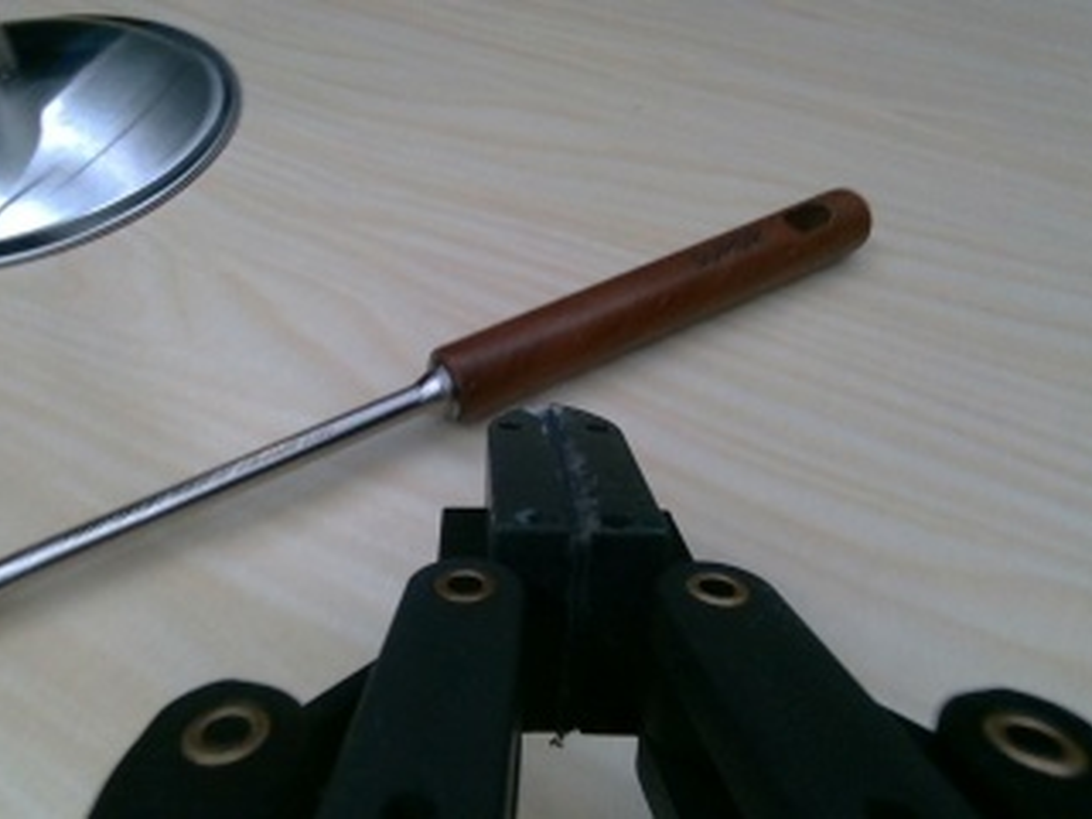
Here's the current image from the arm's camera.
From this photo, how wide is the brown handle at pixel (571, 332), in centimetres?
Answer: 1.7 cm
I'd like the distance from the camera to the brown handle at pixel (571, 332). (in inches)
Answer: 6.6 in
